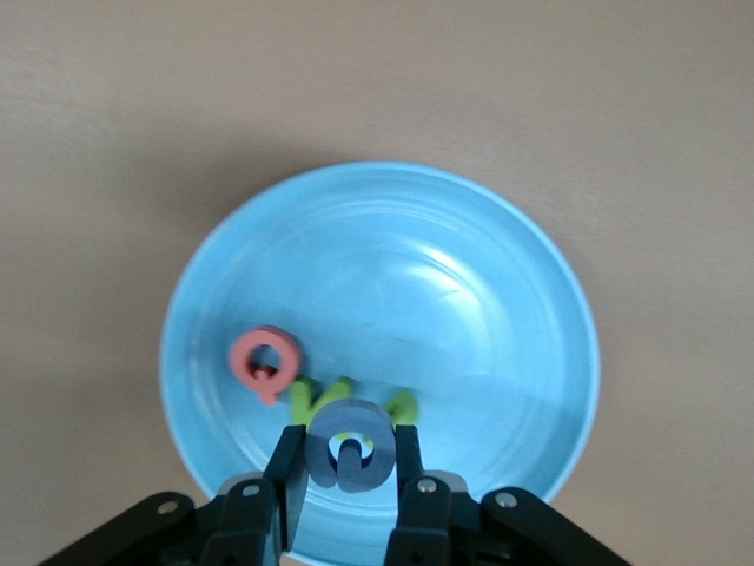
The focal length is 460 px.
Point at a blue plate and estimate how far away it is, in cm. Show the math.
Position in the image: (409, 280)
Endpoints: (165, 327), (595, 333)
Apparent size = √((595 - 165)² + (333 - 327)²) = 430 px
Physical size ≈ 19.0 cm
Distance = focal length · physical size / apparent size = 460 · 19.0 / 430 = 20.3 cm
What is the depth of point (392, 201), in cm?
19.7
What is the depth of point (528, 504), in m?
0.106
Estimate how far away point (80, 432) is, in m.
0.238
